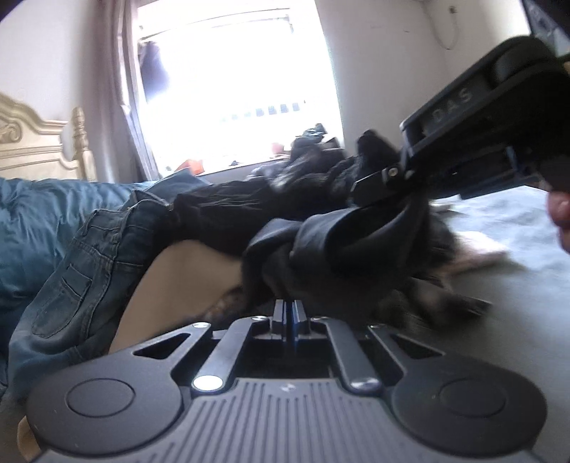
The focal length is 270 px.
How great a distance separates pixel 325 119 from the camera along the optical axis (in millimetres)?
2115

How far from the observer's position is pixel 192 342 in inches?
3.06

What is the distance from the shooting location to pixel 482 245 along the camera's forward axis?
1.033 feet

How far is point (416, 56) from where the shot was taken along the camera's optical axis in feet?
5.548

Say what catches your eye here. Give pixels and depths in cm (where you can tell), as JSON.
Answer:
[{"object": "thin cable", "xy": [455, 37]}, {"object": "bright window", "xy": [234, 89]}, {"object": "jeans", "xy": [85, 270], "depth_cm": 25.4}]

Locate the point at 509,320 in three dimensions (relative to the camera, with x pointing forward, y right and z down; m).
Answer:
(0.195, 0.231, 0.077)

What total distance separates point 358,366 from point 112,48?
2.433 m

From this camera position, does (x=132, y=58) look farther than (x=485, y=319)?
Yes

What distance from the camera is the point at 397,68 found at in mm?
1731

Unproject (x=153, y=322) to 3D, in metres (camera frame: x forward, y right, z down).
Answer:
(0.205, -0.116, 0.067)

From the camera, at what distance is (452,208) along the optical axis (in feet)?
1.749

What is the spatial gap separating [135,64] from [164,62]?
388 mm

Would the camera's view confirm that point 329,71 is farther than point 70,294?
Yes

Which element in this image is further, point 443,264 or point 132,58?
point 132,58

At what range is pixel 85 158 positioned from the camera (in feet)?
3.896

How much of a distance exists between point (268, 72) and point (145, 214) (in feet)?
8.279

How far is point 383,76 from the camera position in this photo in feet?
5.758

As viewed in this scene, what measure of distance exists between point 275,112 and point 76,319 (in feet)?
8.367
